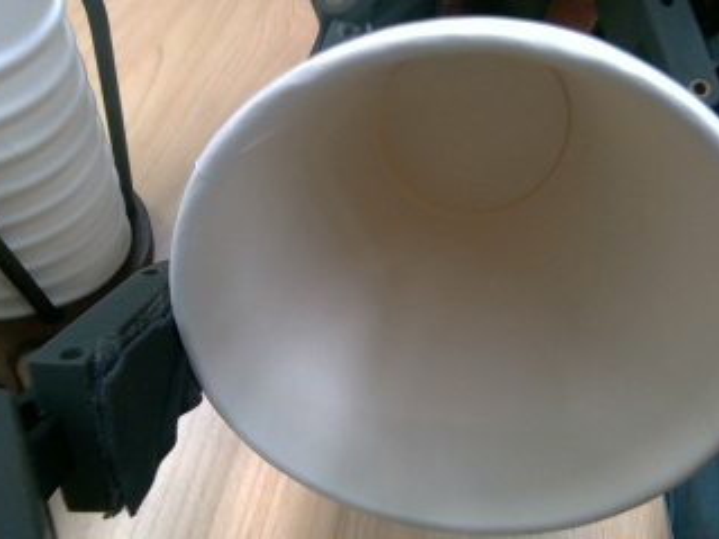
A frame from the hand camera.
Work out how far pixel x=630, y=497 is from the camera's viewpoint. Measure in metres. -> 0.074 metres
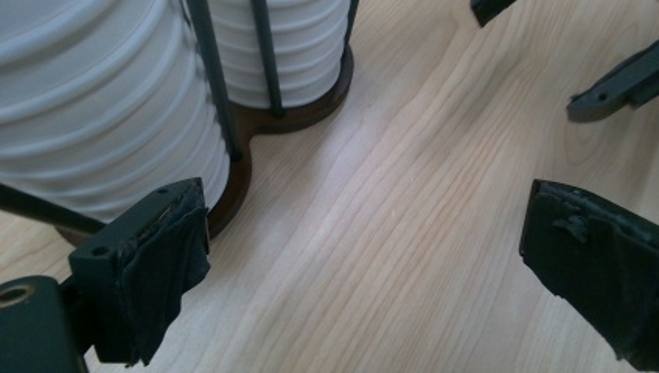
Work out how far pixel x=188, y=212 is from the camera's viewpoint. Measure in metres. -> 0.082 metres
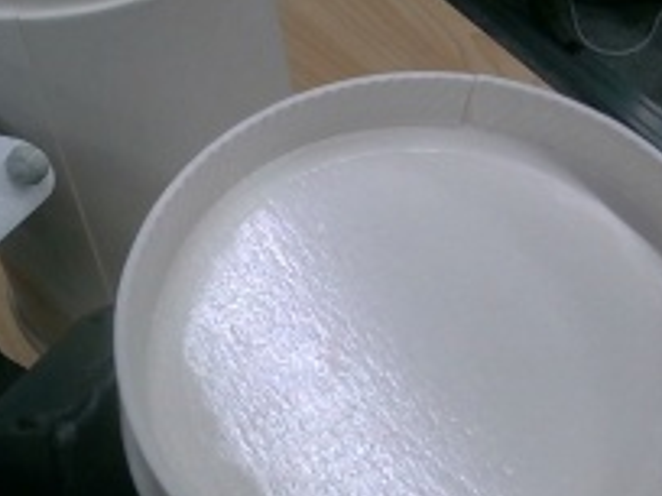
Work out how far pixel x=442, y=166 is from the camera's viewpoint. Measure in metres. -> 0.094 metres
